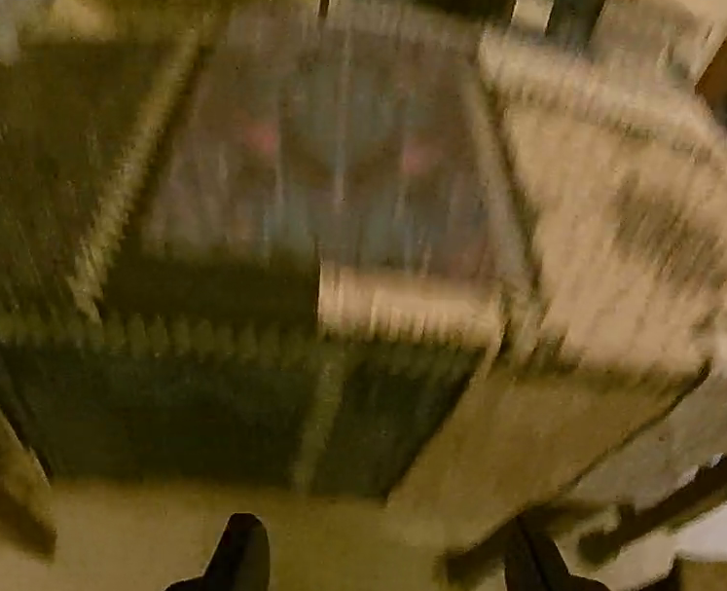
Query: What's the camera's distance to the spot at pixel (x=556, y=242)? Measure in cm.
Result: 31.2 centimeters
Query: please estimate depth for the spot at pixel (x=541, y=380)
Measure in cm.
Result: 28.2 centimeters
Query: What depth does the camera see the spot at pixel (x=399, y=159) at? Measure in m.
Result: 0.331 meters
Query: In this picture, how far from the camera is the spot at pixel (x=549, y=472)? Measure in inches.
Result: 15.1 inches
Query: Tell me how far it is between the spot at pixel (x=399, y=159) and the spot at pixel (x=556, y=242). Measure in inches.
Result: 3.8 inches
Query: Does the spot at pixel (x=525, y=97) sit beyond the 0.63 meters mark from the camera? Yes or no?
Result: no
